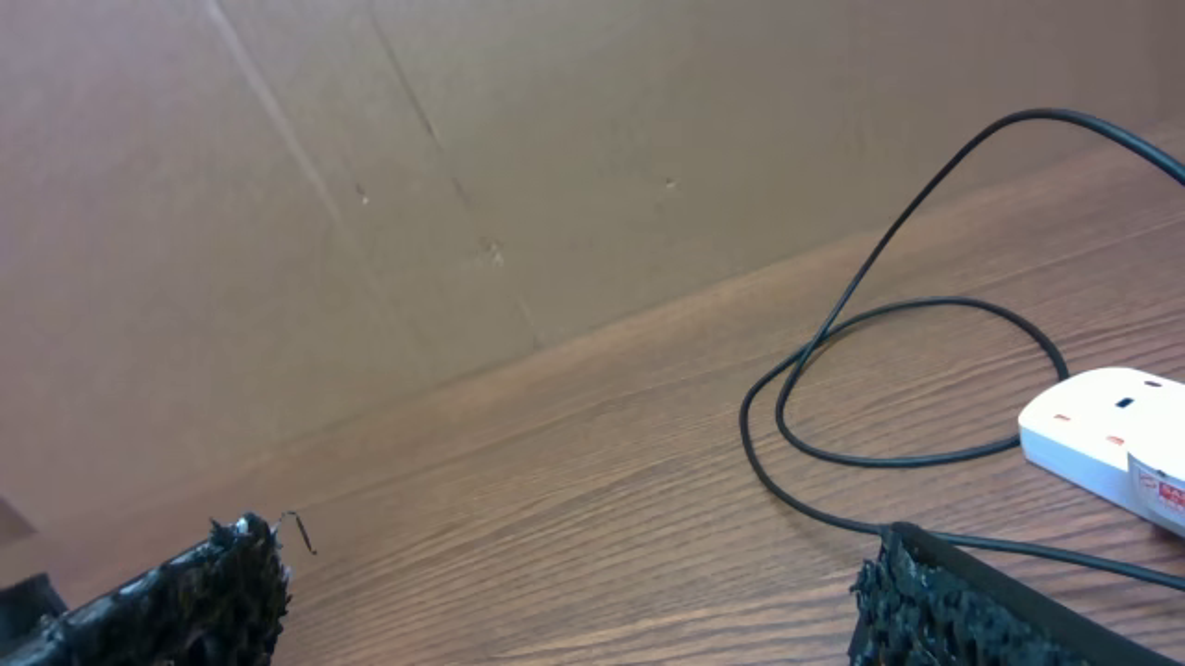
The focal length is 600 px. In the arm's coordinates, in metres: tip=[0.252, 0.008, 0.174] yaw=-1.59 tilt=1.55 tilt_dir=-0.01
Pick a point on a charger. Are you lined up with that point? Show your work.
Charger: pixel (1100, 422)
Spot straight below the gripper: below the image
Offset right in the image ≈ 0.178 m
Offset up in the image ≈ 0.152 m
Image right, in the arm's axes = (cos(yaw), sin(yaw)) = (cos(-1.59), sin(-1.59)) = (-0.019, -1.000)
Image up, in the arm's axes = (-sin(yaw), cos(yaw)) = (1.000, -0.019)
Move = offset right × image right + offset up × image up = 0.178 × (-0.019, -1.000) + 0.152 × (1.000, -0.019) = (0.149, -0.181) m
Goal = tip + move = (0.252, 0.008) + (0.149, -0.181) = (0.401, -0.173) m
Length of the move = √(0.149² + (-0.181)²) = 0.234 m
Lined up (within 0.02 m)? 0.234 ≥ 0.02, so no
